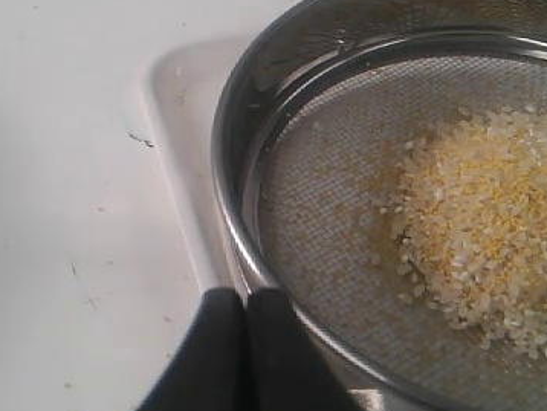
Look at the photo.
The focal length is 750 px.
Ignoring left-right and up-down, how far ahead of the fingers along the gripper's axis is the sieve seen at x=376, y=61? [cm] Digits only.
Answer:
22.8
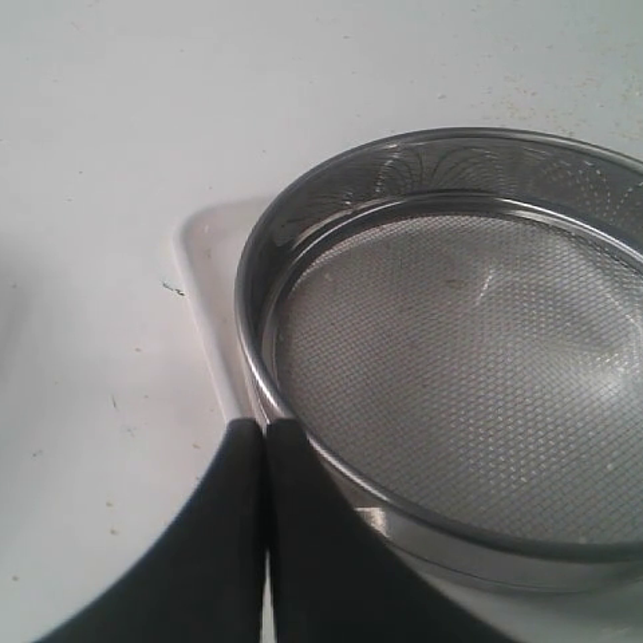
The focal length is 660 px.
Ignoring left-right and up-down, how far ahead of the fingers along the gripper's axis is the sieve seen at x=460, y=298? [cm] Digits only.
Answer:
19.4
